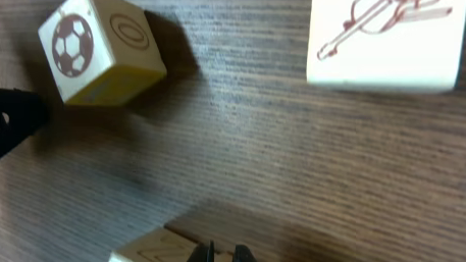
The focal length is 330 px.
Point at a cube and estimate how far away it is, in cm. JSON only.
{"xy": [106, 63], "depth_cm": 10.7}
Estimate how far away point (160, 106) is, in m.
0.14
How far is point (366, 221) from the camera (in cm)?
10.3
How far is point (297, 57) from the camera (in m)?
0.11
